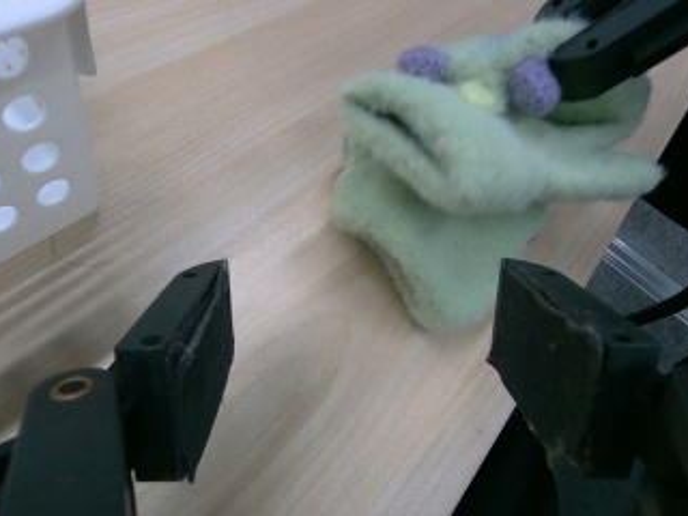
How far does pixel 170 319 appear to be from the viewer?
0.242 ft

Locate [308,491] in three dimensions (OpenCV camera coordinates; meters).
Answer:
(-0.010, 0.065, 0.130)

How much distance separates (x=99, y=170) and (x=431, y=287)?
0.120m

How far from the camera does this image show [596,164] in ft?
0.493

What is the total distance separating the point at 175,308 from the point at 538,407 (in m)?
0.066

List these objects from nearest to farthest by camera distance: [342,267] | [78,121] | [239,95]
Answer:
[78,121]
[342,267]
[239,95]

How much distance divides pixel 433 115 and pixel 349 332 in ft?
0.243

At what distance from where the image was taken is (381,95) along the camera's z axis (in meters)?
0.135

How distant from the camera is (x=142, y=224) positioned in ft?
0.506

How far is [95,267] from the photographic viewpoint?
14.2 centimetres

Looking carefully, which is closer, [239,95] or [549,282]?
[549,282]

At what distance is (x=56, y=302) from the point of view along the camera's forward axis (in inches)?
5.27

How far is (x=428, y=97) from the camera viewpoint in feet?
0.427

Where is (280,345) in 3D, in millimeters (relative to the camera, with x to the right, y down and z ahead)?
(-20, 28, 148)

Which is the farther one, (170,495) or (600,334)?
(170,495)

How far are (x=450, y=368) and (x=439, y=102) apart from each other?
88mm

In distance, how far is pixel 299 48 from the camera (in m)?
0.223

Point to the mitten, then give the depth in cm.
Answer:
(454, 183), 12.3 cm
